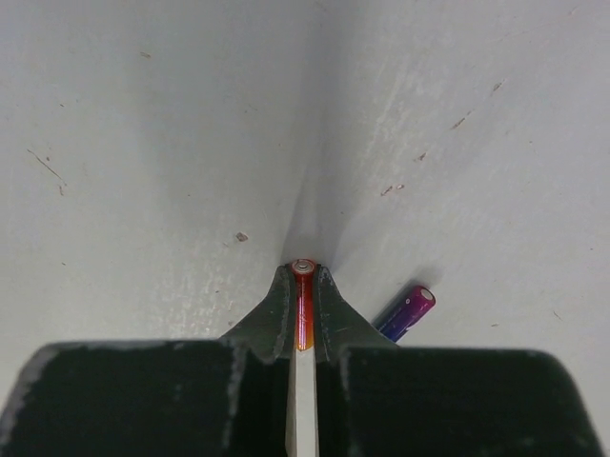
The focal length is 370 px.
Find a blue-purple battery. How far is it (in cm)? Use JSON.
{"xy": [412, 305], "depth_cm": 15.2}
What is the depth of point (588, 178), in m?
0.128
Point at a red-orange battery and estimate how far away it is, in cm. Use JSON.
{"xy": [303, 268], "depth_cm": 13.9}
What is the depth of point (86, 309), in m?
0.164
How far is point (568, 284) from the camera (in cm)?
15.5
